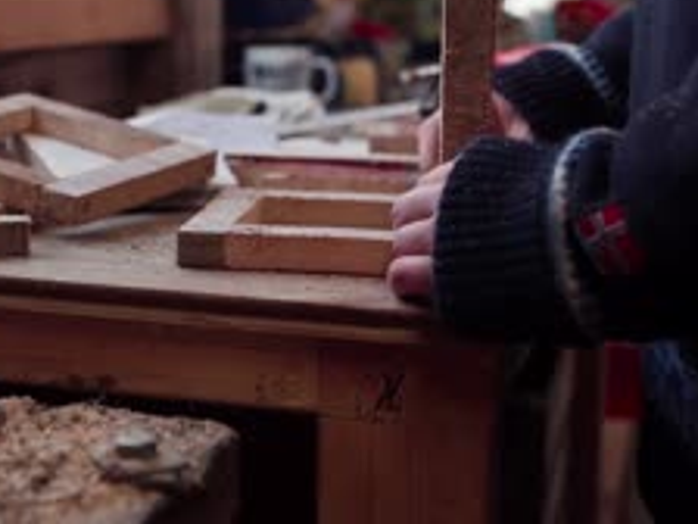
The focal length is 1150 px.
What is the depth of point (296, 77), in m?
1.814
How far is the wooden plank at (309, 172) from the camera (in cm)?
112.9
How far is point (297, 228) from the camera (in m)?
0.801
